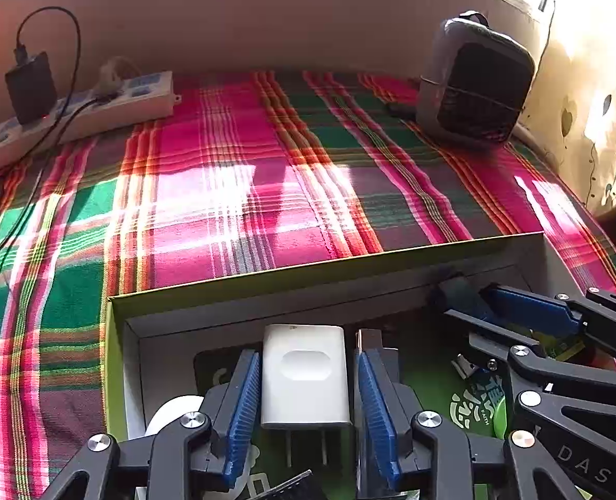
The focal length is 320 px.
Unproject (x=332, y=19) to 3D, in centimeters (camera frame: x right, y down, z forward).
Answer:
(3.2, -30.4, 34.0)

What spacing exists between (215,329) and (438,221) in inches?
6.51

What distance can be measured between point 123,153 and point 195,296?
0.583 ft

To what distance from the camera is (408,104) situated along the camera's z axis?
1.134 feet

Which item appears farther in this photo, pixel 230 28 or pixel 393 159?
pixel 230 28

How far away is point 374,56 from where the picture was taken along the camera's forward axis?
39.0 centimetres

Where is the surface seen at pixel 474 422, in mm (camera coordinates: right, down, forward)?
(81, 81, 122)

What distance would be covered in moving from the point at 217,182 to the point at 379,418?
178 mm

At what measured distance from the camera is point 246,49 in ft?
1.14

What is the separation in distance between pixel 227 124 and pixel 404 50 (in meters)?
0.30

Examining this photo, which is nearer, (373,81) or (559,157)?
(373,81)

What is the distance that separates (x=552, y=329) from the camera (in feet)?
0.41

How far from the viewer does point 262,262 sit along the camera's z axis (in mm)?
169

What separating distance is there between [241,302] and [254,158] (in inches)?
5.46

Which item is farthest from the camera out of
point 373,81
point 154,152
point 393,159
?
point 373,81

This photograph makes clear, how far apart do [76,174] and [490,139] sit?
1.283 feet

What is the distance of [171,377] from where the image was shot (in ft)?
0.40

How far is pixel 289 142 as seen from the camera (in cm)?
25.3

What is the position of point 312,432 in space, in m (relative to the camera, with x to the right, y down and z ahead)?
(0.002, 0.073, 0.115)

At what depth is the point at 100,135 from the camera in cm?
24.1

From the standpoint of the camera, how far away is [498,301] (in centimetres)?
15.3

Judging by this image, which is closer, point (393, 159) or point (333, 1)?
point (393, 159)

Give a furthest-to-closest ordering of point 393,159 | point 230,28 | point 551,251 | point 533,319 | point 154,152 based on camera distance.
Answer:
point 230,28, point 393,159, point 154,152, point 551,251, point 533,319
